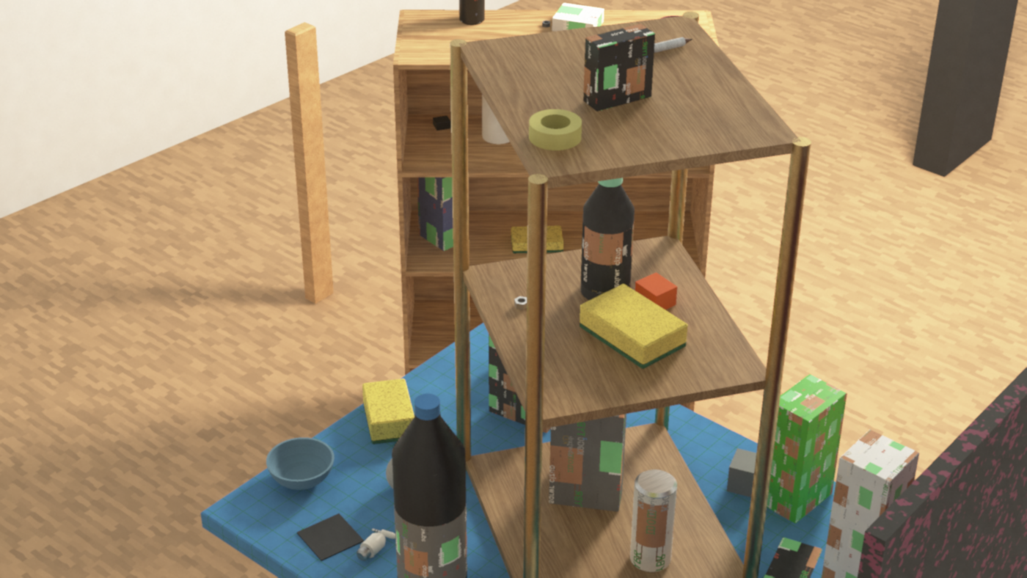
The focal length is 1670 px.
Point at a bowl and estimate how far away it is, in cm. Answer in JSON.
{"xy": [300, 463], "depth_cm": 232.0}
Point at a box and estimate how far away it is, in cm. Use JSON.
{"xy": [618, 67], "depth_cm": 180.7}
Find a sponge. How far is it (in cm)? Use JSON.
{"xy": [633, 326], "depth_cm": 198.0}
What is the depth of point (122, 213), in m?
4.660
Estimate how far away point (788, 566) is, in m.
2.163
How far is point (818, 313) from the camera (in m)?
4.280
